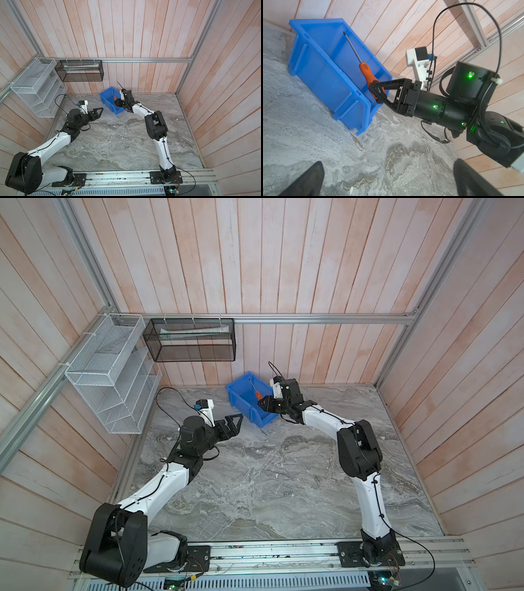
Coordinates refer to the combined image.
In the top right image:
Prompt: Would the bright blue plastic bin at [318, 73] remain out ahead of the end effector after it moves 82 mm forward? (Y/N)
Response: Y

Prompt: What's the distance between the gripper's fingertips and the slim orange-handled screwdriver at [365, 70]? Tell me briefly.
Response: roughly 219 mm

Prompt: How far laterally do the gripper fingers have to travel to be aligned with the bright blue plastic bin at [318, 73]? Tell me briefly.
Response: 142 mm to the left.

